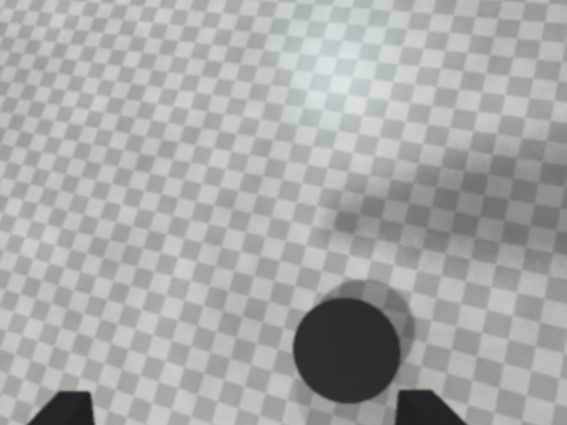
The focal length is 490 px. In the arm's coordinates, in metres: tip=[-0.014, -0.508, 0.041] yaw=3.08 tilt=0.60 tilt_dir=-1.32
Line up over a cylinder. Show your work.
Cylinder: at (346, 350)
Going straight down, the gripper lands at: (297, 399)
Error right in the image ≈ 0.026 m
Error up in the image ≈ 0.024 m
Image right, in the arm's axes = (cos(yaw), sin(yaw)) = (cos(3.08), sin(3.08)) = (-0.998, 0.062)
Image up, in the arm's axes = (-sin(yaw), cos(yaw)) = (-0.062, -0.998)
Move = error right × image right + error up × image up = 0.026 × (-0.998, 0.062) + 0.024 × (-0.062, -0.998) = (-0.027, -0.022) m
New position = tip + move = (-0.014, -0.508) + (-0.027, -0.022) = (-0.041, -0.530) m
Distance to move = √((-0.027)² + (-0.022)²) = 0.035 m
Lined up before moving (within 0.02 m)? 0.035 ≥ 0.02, so no
